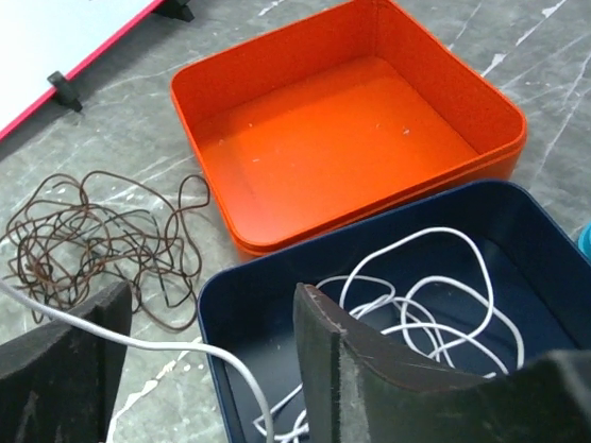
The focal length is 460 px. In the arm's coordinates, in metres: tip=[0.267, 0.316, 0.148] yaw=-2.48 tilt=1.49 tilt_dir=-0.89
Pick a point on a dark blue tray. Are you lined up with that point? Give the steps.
Dark blue tray: at (557, 299)
Going straight down, the gripper lands at: (267, 408)
Offset right in the image ≈ 0.157 m
Offset up in the image ≈ 0.042 m
Image right, in the arm's axes = (cos(yaw), sin(yaw)) = (cos(-2.48), sin(-2.48)) = (-0.789, -0.614)
Image up, in the arm's axes = (-sin(yaw), cos(yaw)) = (0.614, -0.789)
Move = offset right × image right + offset up × image up = 0.157 × (-0.789, -0.614) + 0.042 × (0.614, -0.789) = (-0.098, -0.130) m
New position = tip + move = (0.267, 0.316) + (-0.098, -0.130) = (0.169, 0.186) m
Length of the move = √((-0.098)² + (-0.130)²) = 0.163 m
Lined up (within 0.02 m)? 0.163 ≥ 0.02, so no
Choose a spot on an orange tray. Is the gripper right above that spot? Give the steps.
Orange tray: at (341, 120)
Going straight down, the gripper lands at: (267, 408)
Offset right in the image ≈ 0.069 m
Offset up in the image ≈ 0.217 m
Image right, in the arm's axes = (cos(yaw), sin(yaw)) = (cos(-2.48), sin(-2.48)) = (-0.789, -0.614)
Image up, in the arm's axes = (-sin(yaw), cos(yaw)) = (0.614, -0.789)
Move = offset right × image right + offset up × image up = 0.069 × (-0.789, -0.614) + 0.217 × (0.614, -0.789) = (0.079, -0.214) m
New position = tip + move = (0.267, 0.316) + (0.079, -0.214) = (0.346, 0.102) m
Length of the move = √(0.079² + (-0.214)²) = 0.228 m
Lined up (within 0.02 m)? 0.228 ≥ 0.02, so no
